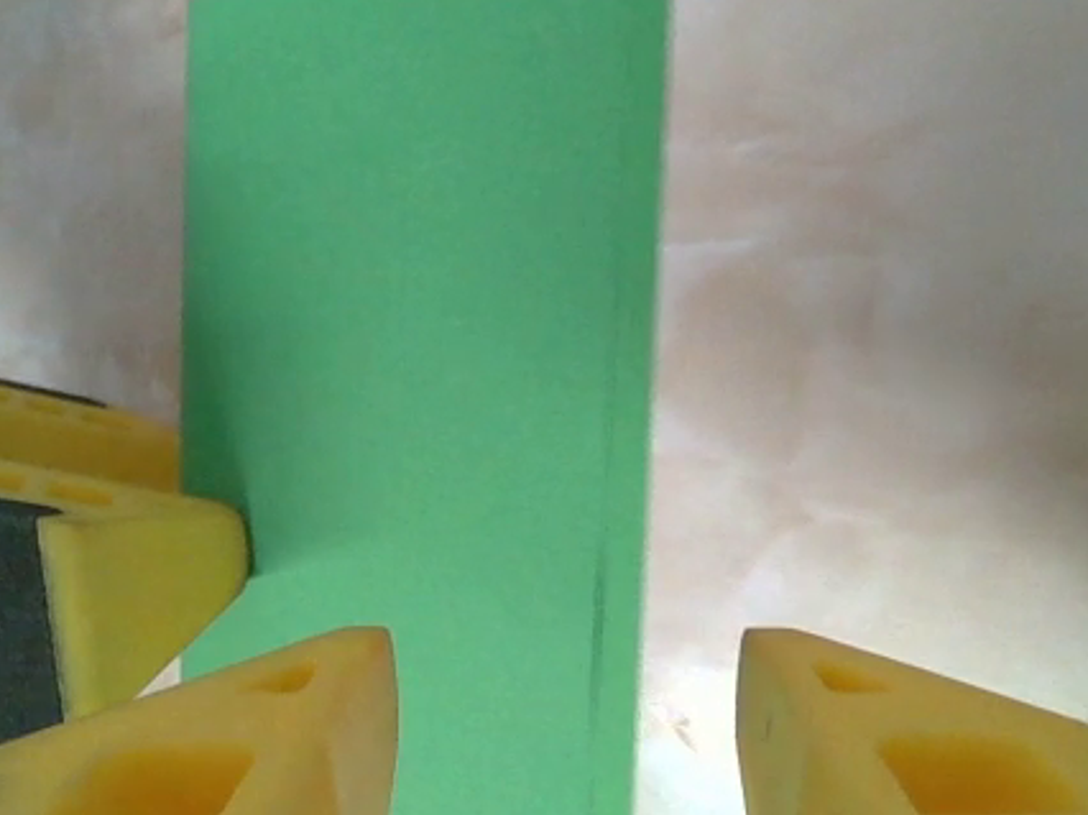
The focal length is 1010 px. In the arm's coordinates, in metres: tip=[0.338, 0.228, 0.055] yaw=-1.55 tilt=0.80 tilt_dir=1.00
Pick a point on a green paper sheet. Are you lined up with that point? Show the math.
Green paper sheet: pixel (427, 154)
Going straight down, the gripper lands at: (794, 566)
Gap right in the picture ≈ -0.060 m
Gap up in the picture ≈ 0.056 m
Picture right, in the arm's axes = (cos(yaw), sin(yaw)) = (cos(-1.55), sin(-1.55)) = (0.021, -1.000)
Picture up, in the arm's axes = (-sin(yaw), cos(yaw)) = (1.000, 0.021)
Move = gap right * picture right + gap up * picture up = -0.060 * (0.021, -1.000) + 0.056 * (1.000, 0.021) = (0.055, 0.061) m
Target = tip + move = (0.338, 0.228) + (0.055, 0.061) = (0.393, 0.289) m
Distance to move = sqrt(0.055^2 + 0.061^2) = 0.082 m
Lined up (within 0.02 m)? 0.082 >= 0.02, so no
